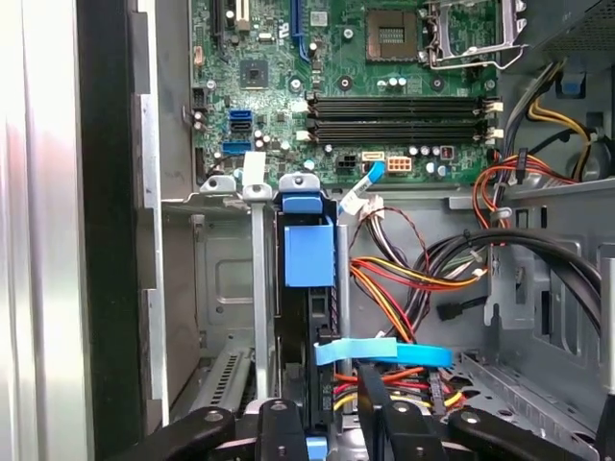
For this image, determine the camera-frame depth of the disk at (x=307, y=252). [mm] 161 mm.
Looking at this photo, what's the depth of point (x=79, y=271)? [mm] 310 mm.
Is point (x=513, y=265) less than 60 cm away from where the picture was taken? Yep.
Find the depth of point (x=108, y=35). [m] 0.139 m.
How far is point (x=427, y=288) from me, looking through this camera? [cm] 25.0 cm.
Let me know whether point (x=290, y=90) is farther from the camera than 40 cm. Nope.
